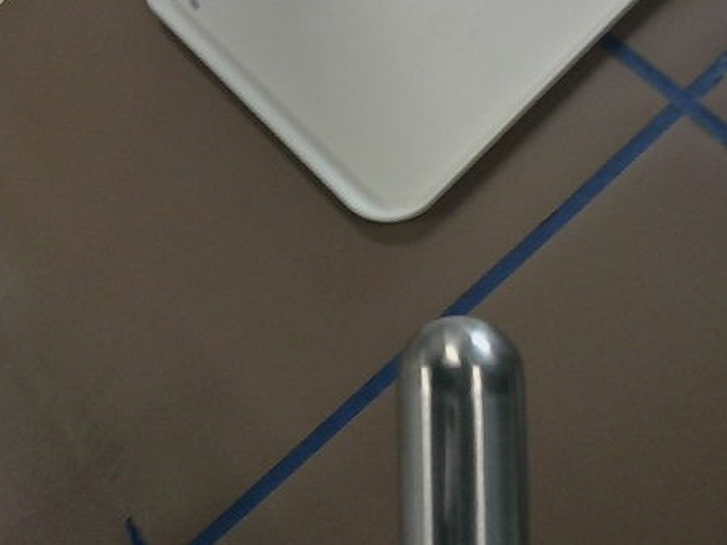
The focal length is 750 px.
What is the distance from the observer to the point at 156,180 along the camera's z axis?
0.494 m

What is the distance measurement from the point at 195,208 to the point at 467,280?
18.2cm

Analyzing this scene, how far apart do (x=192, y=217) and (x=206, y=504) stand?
0.571ft

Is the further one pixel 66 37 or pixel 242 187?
pixel 66 37

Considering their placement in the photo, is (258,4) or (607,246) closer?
(607,246)

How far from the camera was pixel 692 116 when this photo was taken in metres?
0.402

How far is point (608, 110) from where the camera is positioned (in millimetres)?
418

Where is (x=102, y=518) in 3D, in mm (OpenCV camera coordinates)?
(-153, 145, 451)

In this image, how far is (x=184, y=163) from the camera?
0.492m

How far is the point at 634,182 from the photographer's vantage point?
40.3cm

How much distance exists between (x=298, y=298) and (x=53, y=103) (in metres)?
0.241

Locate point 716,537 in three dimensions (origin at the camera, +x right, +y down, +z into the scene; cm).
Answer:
(16.9, 12.8, 34.9)

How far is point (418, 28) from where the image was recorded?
1.513 feet

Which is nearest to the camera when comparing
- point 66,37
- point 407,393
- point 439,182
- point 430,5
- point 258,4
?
point 407,393

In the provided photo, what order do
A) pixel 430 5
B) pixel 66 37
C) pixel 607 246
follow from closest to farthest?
pixel 607 246 < pixel 430 5 < pixel 66 37

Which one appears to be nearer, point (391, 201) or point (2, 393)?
point (391, 201)

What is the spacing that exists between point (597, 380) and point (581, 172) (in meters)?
0.116

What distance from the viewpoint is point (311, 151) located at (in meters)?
0.461

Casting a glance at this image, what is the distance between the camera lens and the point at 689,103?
15.92 inches

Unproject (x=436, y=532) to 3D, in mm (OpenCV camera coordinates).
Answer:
(12, 42, 119)

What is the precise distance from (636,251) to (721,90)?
0.103 meters

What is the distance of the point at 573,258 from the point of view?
15.88 inches

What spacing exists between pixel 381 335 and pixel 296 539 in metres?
0.120
